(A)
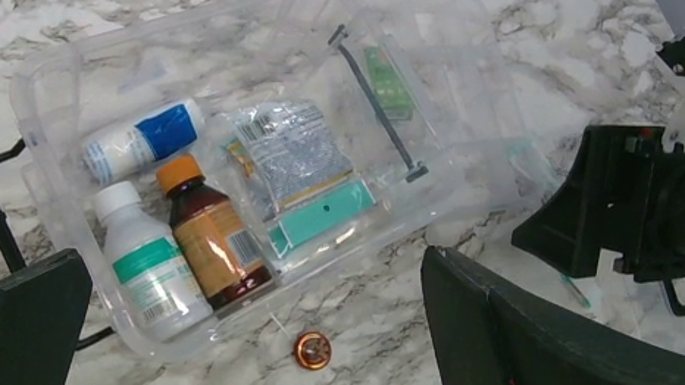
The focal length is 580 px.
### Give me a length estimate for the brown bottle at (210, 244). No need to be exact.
At its longest, the brown bottle at (210, 244) measures roughly 10cm.

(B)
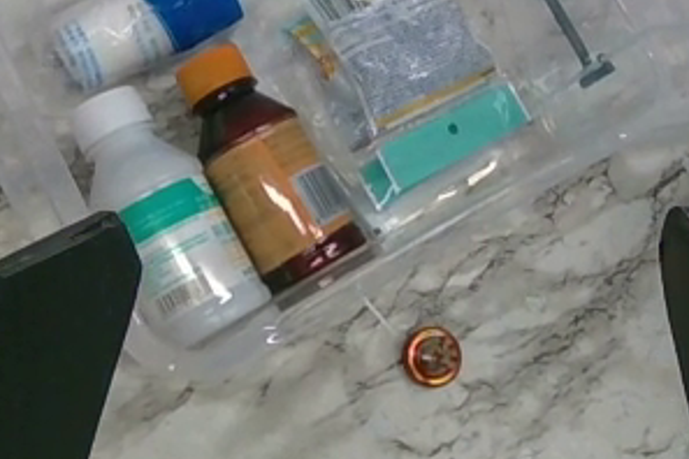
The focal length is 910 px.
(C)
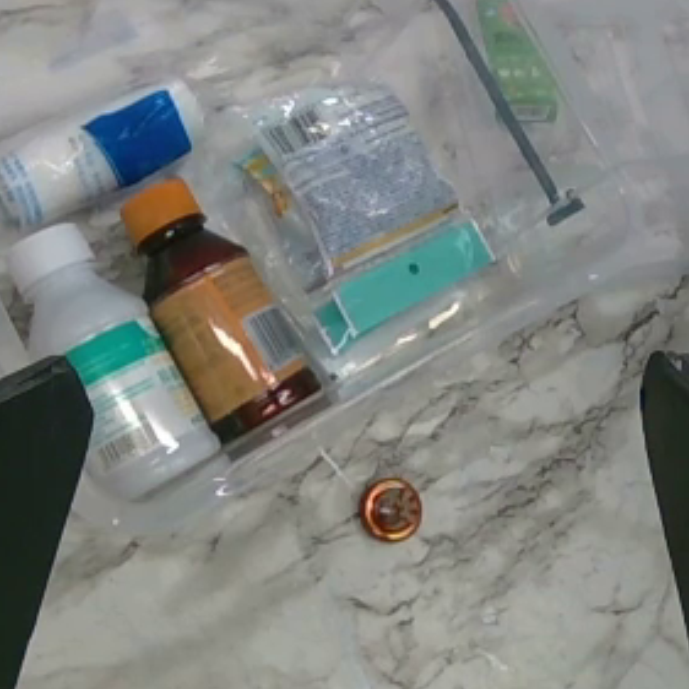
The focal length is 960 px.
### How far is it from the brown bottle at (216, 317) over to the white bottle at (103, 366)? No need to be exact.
The distance separating the brown bottle at (216, 317) and the white bottle at (103, 366) is roughly 4cm.

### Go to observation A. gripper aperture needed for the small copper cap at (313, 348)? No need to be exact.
The small copper cap at (313, 348) is approximately 3cm in width.

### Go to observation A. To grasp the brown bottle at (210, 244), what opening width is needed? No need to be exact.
The brown bottle at (210, 244) is approximately 4cm in width.

